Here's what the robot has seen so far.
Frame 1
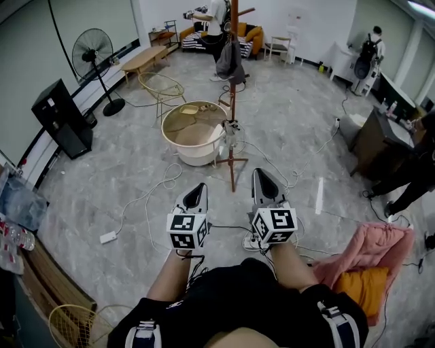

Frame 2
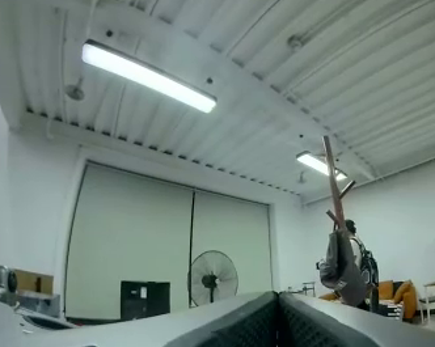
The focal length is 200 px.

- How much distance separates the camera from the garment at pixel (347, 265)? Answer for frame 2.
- It's 0.55 metres away.
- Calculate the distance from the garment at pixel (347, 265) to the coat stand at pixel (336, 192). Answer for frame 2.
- My estimate is 0.33 metres.
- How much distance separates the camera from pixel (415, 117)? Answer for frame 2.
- About 2.21 metres from the camera.
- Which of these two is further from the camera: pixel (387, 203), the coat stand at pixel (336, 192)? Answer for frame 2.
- Pixel (387, 203), by depth.
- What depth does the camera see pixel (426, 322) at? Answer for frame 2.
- It's roughly 1.58 metres from the lens.
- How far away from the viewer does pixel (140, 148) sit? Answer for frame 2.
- Approximately 3.92 metres.
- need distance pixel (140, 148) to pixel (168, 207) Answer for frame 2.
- Estimated: 1.26 metres.
